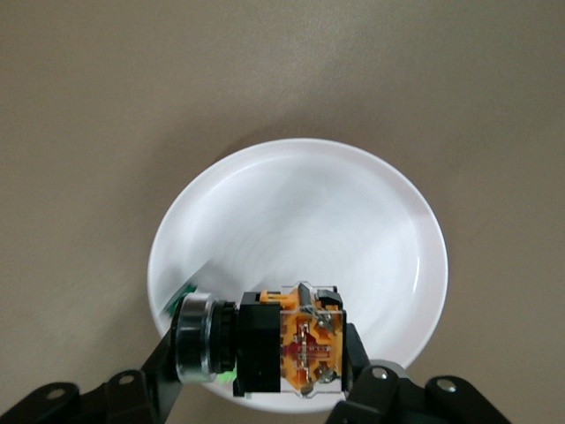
The distance from the camera to the point at [233, 61] is 19.6cm.
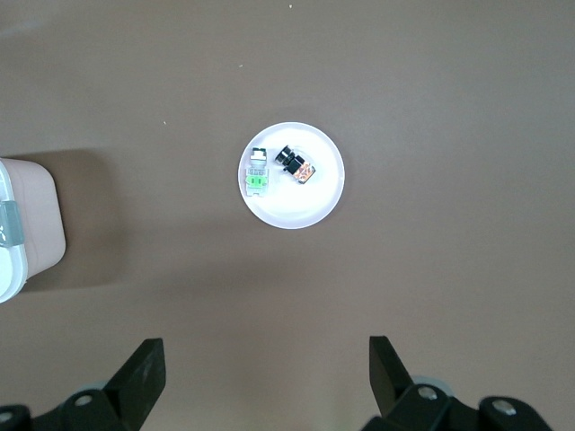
The distance from the camera to the point at [460, 109] is 59.7cm.
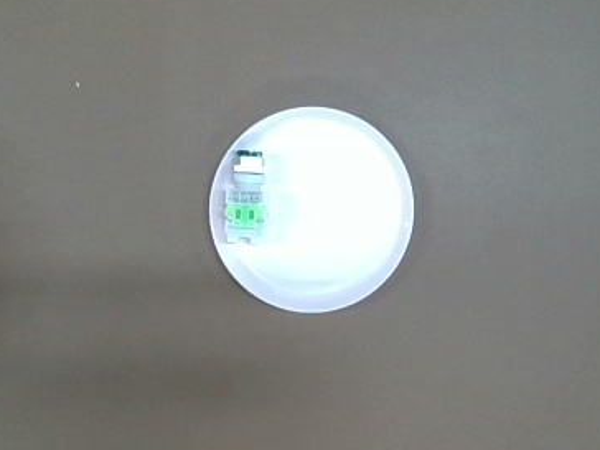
The distance from the camera to the point at [63, 440] is 61.1cm.
